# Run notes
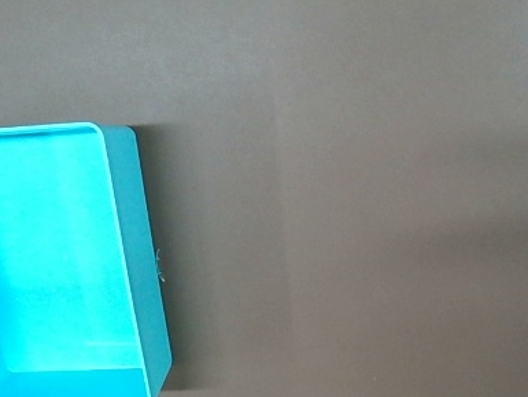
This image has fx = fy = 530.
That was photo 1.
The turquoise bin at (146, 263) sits 25 in from the camera.
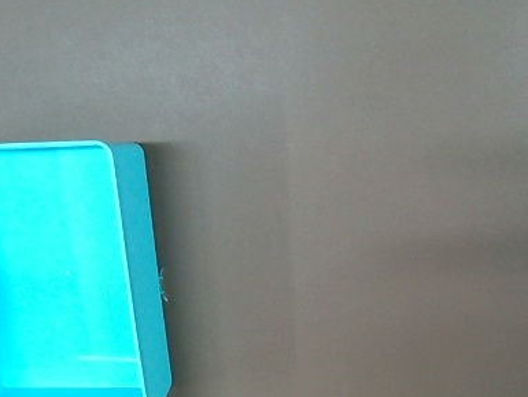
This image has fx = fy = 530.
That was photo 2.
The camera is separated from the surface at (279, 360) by 25 in.
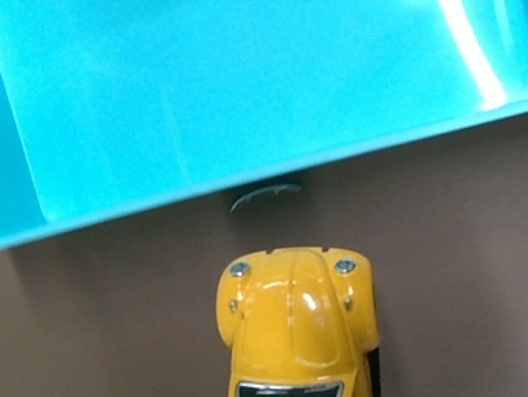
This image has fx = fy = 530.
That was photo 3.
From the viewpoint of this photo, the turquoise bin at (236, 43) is 12 in away.
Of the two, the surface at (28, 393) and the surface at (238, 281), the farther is the surface at (28, 393).
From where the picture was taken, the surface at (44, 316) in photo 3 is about 14 in away.
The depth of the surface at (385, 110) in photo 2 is 22 in.
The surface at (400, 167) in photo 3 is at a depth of 11 in.
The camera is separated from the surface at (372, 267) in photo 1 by 24 in.
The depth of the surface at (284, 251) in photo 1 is 25 in.
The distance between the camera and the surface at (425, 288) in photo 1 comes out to 24 in.
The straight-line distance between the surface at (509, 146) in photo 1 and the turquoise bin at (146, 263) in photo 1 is 17 in.
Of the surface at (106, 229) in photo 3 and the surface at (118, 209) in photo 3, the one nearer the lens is the surface at (118, 209) in photo 3.
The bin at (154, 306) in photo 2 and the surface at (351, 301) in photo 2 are 9 in apart.
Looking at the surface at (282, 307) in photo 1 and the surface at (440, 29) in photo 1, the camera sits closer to the surface at (440, 29) in photo 1.
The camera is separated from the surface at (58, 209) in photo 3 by 14 in.
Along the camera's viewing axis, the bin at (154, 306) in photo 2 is 25 in out.
